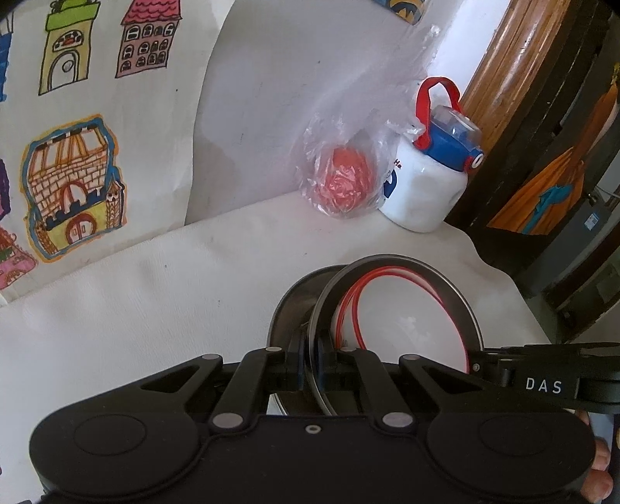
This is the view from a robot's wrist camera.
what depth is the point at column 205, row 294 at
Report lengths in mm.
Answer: 212 millimeters.
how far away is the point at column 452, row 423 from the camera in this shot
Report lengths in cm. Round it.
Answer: 5 centimeters.
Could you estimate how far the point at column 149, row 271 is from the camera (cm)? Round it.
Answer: 21 centimeters.
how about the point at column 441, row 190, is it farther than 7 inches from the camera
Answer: Yes.
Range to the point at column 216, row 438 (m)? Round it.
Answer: 0.05 meters.
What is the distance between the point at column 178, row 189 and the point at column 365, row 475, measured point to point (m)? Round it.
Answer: 0.23 meters.
